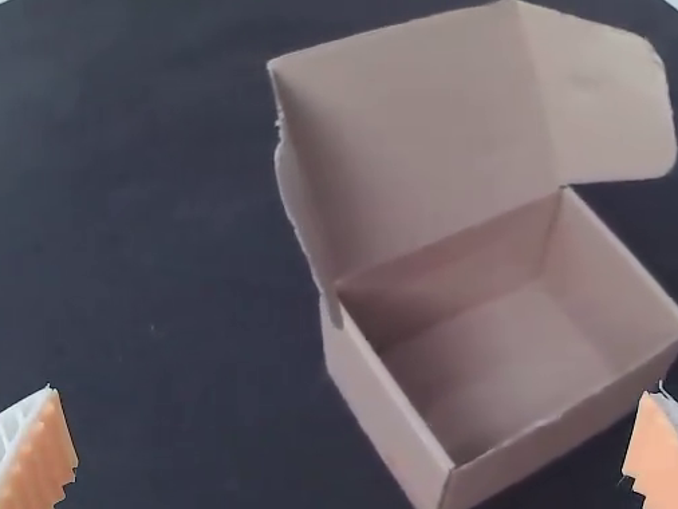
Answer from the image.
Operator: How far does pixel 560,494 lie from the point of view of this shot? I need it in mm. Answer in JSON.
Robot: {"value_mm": 410}
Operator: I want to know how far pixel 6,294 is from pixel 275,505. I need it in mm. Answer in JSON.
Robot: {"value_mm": 268}
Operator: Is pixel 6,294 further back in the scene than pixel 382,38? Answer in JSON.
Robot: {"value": true}
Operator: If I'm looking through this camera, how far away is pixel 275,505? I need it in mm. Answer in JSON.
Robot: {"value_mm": 410}
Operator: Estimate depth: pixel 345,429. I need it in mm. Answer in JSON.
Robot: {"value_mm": 443}
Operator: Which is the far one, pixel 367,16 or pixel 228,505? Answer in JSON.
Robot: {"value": "pixel 367,16"}
